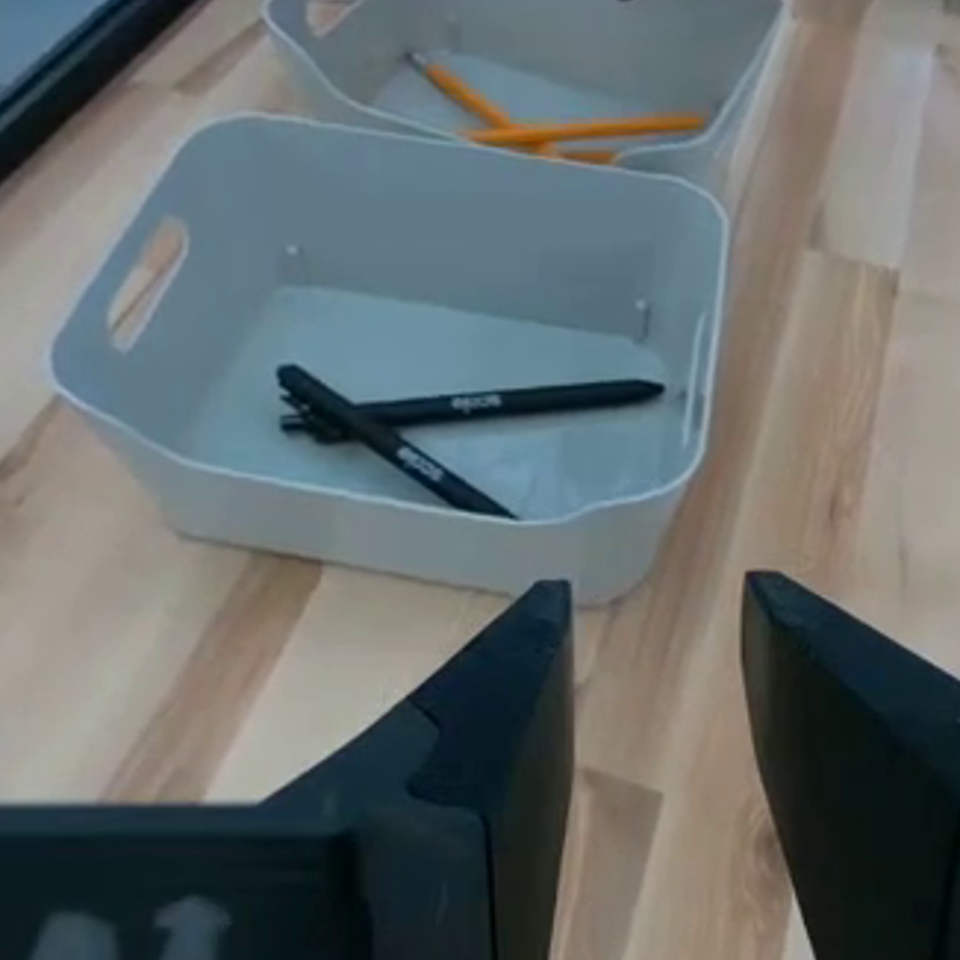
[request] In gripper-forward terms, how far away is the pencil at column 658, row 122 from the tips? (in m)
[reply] About 0.394 m.
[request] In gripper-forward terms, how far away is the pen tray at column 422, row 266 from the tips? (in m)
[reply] About 0.292 m.
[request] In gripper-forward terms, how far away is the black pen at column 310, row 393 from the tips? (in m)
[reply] About 0.238 m.
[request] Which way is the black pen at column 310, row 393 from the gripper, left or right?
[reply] Left.
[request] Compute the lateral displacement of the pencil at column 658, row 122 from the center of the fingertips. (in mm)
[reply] Right 33 mm.
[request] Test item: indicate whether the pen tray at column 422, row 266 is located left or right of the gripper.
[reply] Left.
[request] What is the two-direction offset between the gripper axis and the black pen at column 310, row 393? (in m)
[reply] Left 0.104 m, down 0.044 m.
